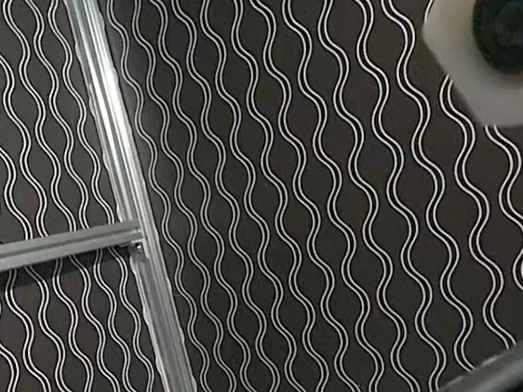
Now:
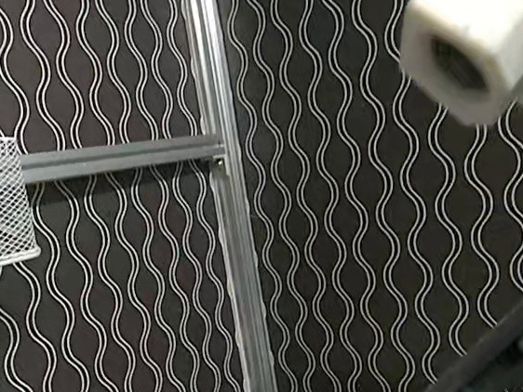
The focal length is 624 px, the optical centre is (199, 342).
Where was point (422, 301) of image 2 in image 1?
[341, 362]
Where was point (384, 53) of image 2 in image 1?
[280, 137]
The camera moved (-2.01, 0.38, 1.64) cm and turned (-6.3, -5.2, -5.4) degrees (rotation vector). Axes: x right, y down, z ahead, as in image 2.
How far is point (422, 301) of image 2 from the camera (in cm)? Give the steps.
In image 1: (341, 362)
Lens distortion: small
Without the rotation = (341, 362) rotated by (6.3, 5.2, 5.4) degrees = (403, 309)
Shift in x = 403 − 422 = -19 px
Pixels from centre = 403 − 199 = 204 px
Depth = (focal length × move right − pixels from centre × move ahead) ÷ shift = (624 × (-2.01) − 204 × 1.64) ÷ (-19) = (-1254.24 − 334.56) ÷ (-19) = -1588.8 ÷ (-19) = 83.6 cm
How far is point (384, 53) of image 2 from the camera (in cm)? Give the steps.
In image 1: (280, 137)
Lens distortion: small, but non-square pixels can throw off triangulation
Estimated depth ≈ 78.7 cm
